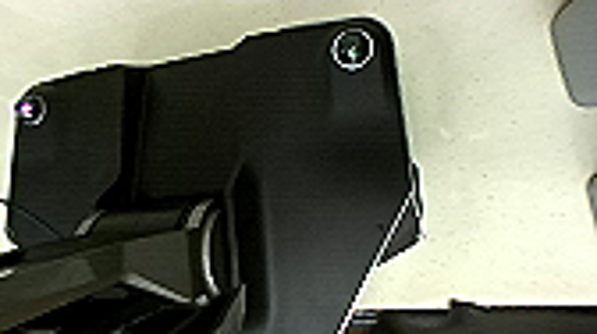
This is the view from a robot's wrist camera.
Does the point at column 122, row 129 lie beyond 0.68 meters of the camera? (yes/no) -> no
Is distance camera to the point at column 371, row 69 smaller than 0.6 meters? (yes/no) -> yes
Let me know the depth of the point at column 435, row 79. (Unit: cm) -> 67.3 centimeters
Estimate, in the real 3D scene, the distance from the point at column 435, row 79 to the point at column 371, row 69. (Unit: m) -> 0.314 meters
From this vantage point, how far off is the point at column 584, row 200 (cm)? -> 61.2 centimeters
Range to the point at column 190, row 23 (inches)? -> 31.9 inches
